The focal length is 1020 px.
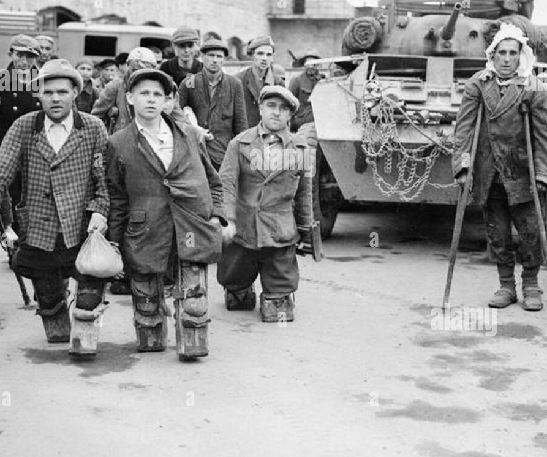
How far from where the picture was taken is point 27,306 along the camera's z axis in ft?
21.3

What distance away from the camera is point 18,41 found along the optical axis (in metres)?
7.34

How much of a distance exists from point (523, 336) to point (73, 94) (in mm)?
2872

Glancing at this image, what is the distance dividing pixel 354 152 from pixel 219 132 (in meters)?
1.36

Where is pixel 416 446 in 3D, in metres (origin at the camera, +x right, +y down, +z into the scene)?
(0.56, 0.85, 4.00)

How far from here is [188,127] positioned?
5.36m

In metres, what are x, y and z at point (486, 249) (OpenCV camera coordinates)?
(1.91, 0.19, 9.11)

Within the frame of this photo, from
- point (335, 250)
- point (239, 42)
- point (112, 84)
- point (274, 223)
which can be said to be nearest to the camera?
point (274, 223)

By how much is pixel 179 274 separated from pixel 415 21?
5.98 metres

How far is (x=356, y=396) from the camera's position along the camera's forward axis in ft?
15.3

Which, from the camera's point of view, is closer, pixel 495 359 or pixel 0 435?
pixel 0 435

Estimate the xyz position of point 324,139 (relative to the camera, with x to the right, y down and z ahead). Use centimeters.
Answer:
(43, -75, 864)

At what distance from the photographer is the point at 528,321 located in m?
6.26

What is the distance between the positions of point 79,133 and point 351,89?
4.35m

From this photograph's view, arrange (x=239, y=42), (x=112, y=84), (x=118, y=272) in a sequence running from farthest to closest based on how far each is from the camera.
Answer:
1. (x=239, y=42)
2. (x=112, y=84)
3. (x=118, y=272)

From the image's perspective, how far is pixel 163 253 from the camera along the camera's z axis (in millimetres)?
5210

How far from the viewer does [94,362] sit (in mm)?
5167

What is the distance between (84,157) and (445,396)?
2.15 metres

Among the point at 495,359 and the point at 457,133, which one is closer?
the point at 495,359

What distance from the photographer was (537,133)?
657 cm

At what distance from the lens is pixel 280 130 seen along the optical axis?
6.24m

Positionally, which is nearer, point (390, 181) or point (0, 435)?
point (0, 435)

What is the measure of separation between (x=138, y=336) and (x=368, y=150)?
364cm
